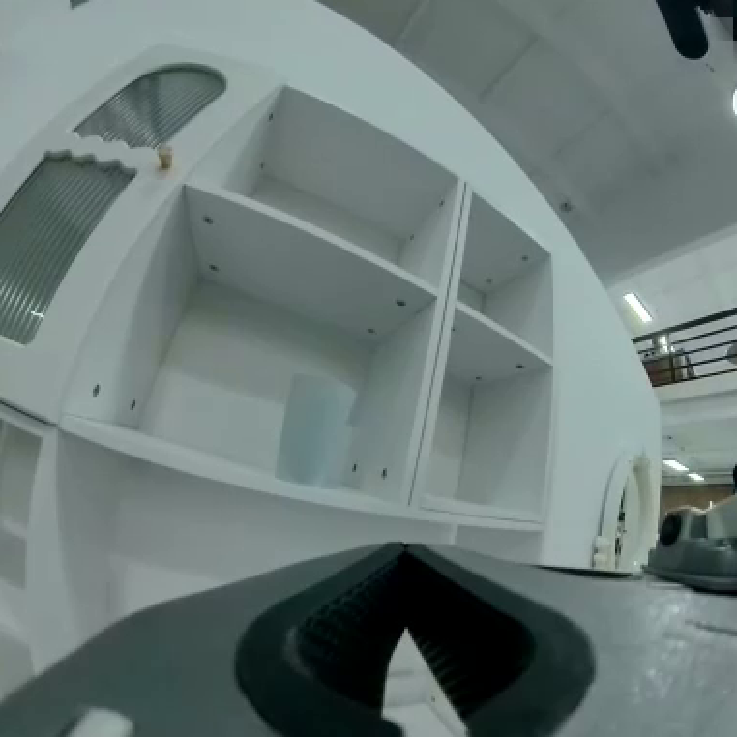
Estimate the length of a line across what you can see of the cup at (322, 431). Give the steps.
True size ~ 7.6 cm
Edges: (283, 425), (348, 435)
Size in pixels = sqrt((348 - 283)**2 + (435 - 425)**2) = 66 px
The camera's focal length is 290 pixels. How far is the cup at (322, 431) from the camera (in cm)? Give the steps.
Depth = focal length * true size / size in pixels = 290 * 7.6 / 66 = 33.4 cm
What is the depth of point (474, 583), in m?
0.07
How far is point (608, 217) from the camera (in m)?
3.40
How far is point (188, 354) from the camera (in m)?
0.44
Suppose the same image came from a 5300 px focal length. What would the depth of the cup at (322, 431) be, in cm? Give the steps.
Depth = focal length * true size / size in pixels = 5300 * 7.6 / 66 = 610.3 cm
